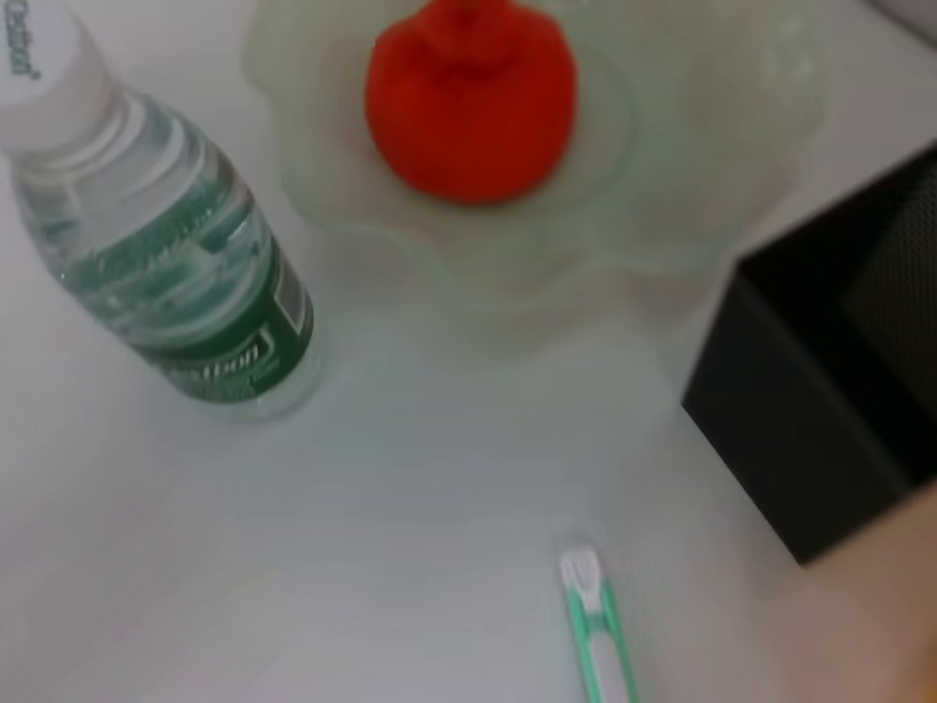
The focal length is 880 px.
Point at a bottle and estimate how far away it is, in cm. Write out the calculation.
Position in the image: (160, 292)
Endpoints: (59, 283), (206, 136)
Apparent size = sqrt((206 - 59)^2 + (283 - 136)^2) = 208 px
Physical size ≈ 5.6 cm
Distance = focal length * physical size / apparent size = 880 * 5.6 / 208 = 23.7 cm
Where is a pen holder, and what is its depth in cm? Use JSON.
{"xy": [836, 394], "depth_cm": 21.7}
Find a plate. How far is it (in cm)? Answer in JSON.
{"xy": [704, 160], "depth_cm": 36.7}
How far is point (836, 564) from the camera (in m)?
0.31
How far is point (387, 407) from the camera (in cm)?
33.9
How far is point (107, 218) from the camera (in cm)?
22.5
